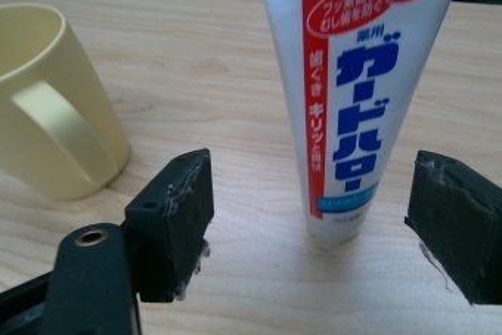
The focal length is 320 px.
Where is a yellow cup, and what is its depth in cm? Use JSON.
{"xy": [50, 135], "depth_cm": 14.7}
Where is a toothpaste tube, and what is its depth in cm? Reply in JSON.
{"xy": [355, 31], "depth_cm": 9.4}
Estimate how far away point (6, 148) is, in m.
0.169
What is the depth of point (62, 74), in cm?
16.7
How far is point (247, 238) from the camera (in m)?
0.198
